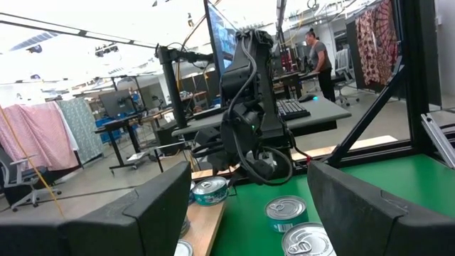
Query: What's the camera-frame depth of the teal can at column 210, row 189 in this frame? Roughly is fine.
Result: approximately 55 cm
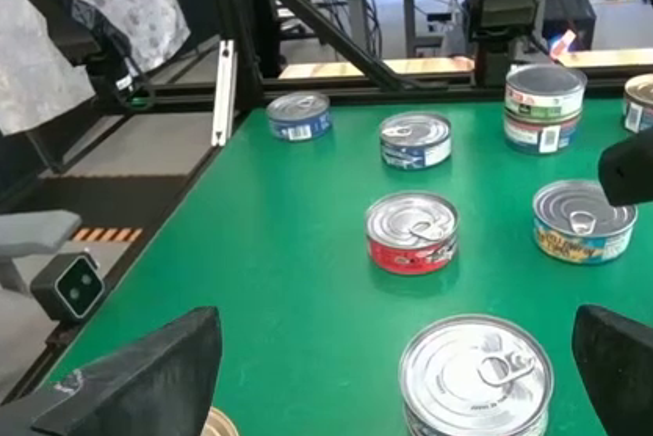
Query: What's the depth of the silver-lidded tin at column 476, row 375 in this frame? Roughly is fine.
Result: approximately 30 cm
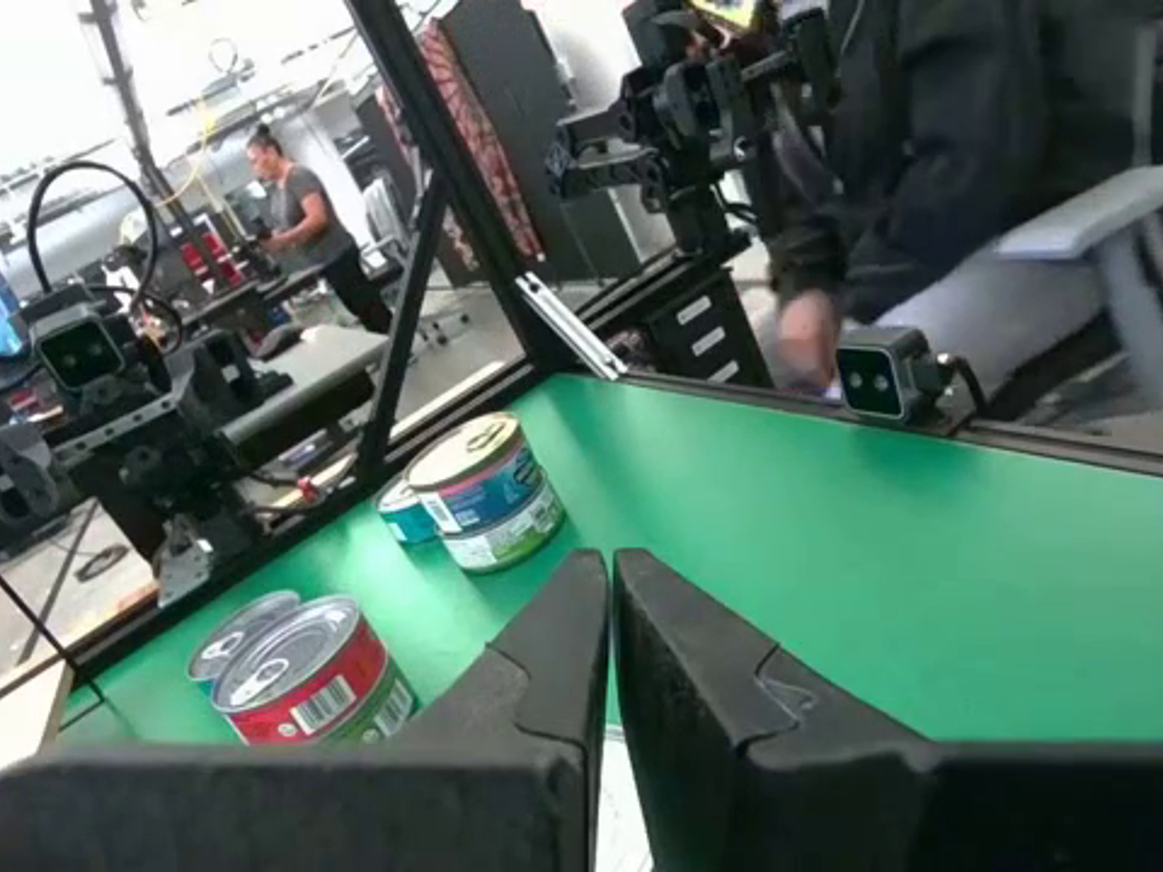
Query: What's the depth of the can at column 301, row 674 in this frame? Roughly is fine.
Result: approximately 37 cm
